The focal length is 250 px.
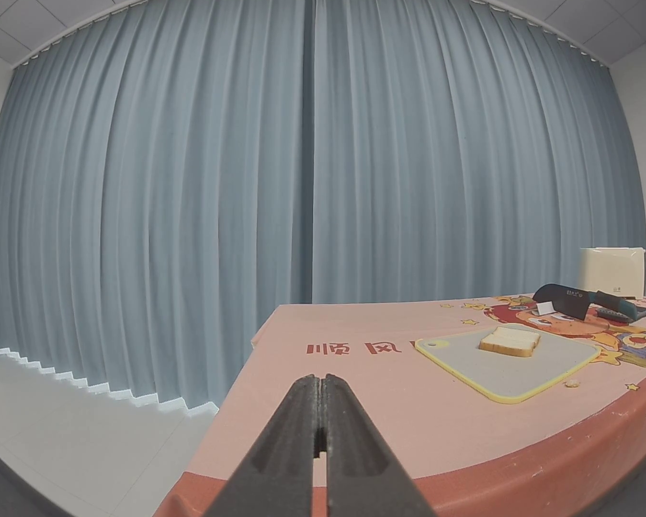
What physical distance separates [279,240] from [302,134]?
1.758ft

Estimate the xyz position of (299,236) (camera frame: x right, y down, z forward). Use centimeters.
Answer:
(-10.9, -10.3, 116.0)

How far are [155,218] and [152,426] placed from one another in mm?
1090

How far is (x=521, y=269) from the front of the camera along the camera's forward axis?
1.26m

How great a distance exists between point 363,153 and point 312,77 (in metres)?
0.50

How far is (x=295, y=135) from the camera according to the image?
1.12 metres

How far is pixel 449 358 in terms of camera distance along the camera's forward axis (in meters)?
0.32

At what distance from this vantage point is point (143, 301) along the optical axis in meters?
1.15

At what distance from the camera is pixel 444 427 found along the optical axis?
181mm

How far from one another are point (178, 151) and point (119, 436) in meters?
1.49

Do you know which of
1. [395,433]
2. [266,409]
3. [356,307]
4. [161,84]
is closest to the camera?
[395,433]

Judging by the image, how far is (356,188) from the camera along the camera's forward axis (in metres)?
1.16

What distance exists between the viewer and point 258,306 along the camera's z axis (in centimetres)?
116.5

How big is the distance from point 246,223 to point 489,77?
174.0cm

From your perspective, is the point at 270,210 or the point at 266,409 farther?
the point at 270,210

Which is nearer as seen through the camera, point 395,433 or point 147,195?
point 395,433

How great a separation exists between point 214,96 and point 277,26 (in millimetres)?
602

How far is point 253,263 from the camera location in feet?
3.73

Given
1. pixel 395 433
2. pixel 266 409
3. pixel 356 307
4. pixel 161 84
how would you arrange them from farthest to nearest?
pixel 161 84, pixel 356 307, pixel 266 409, pixel 395 433

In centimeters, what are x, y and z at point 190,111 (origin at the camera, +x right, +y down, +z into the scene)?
(-69.2, -77.2, 108.8)

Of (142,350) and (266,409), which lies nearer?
(266,409)

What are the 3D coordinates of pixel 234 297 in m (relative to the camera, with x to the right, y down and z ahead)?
(-0.430, 0.195, 1.178)

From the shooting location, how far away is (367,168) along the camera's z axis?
3.943ft
